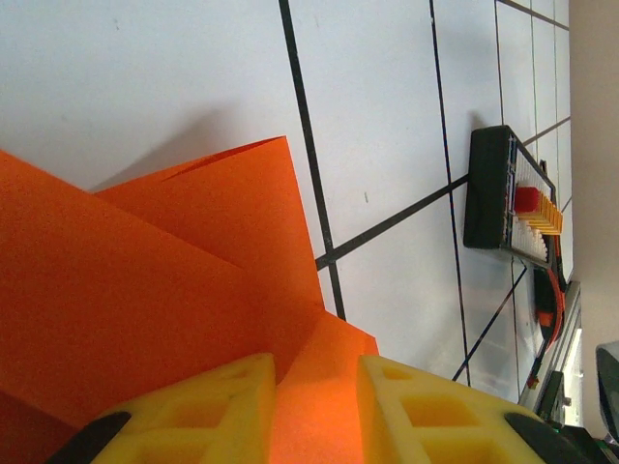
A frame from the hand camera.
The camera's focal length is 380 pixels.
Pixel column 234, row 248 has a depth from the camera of 88 millimeters.
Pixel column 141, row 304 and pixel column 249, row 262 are 28 millimeters apart.
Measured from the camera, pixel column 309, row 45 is 113 millimeters away.
